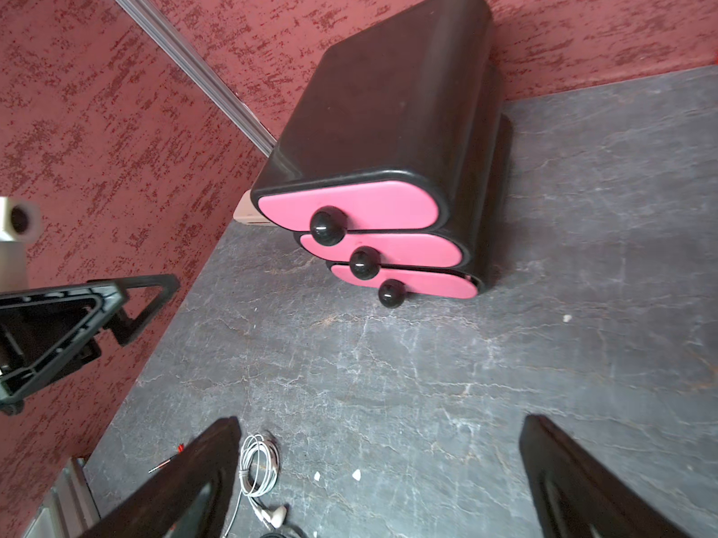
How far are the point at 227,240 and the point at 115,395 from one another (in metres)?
0.360

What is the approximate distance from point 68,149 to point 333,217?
0.584 m

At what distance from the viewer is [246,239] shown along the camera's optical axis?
0.622 meters

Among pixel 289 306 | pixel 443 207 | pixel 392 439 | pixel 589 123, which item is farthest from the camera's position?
pixel 289 306

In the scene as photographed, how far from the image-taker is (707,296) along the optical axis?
21.6 centimetres

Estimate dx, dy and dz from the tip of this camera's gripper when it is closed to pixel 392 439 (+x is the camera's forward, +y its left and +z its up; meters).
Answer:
(0.202, -0.027, -0.106)

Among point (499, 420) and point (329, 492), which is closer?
point (499, 420)

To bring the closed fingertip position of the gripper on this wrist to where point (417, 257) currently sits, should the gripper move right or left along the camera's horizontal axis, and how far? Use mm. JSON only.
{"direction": "right", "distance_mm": 46}

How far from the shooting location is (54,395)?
568 mm

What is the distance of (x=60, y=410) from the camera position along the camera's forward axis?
57.8 cm

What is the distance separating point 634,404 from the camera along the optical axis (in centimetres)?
21.4

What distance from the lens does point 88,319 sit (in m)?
0.216

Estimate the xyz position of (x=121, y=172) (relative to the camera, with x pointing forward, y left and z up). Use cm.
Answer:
(59.6, 45.0, 17.2)

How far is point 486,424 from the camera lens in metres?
0.260

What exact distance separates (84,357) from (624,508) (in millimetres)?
368

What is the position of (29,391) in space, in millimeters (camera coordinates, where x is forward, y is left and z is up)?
(205, 209, -73)

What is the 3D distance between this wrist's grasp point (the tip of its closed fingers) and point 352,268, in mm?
195

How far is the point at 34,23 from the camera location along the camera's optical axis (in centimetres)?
49.4

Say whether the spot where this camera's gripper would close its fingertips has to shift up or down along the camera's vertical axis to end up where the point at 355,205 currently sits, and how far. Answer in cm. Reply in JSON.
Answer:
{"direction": "up", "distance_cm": 9.4}

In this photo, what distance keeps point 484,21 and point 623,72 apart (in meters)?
0.241

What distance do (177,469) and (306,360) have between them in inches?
13.13

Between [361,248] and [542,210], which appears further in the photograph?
[542,210]

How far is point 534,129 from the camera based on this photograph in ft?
1.204

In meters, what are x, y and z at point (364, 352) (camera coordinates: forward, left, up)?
(0.359, -0.007, -0.091)

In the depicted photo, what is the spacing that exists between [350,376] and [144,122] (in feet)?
2.033

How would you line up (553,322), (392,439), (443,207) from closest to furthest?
(443,207)
(553,322)
(392,439)
